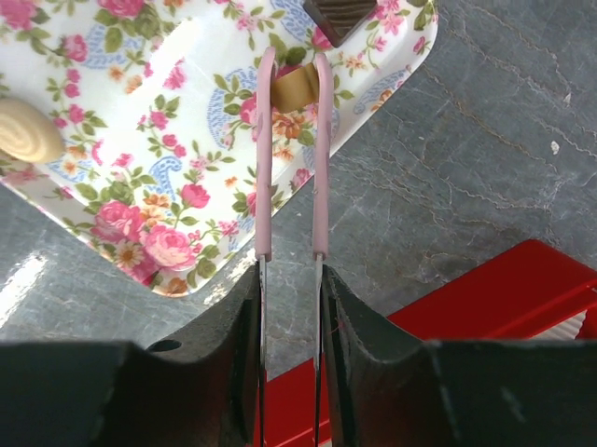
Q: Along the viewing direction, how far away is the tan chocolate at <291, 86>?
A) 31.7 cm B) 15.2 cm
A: B
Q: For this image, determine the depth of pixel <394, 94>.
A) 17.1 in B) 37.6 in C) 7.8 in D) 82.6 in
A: C
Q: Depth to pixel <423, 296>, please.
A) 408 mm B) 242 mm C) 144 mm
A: B
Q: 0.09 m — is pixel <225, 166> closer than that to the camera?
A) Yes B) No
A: B
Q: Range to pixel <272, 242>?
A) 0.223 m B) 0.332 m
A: A
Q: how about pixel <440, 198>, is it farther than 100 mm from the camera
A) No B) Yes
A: B
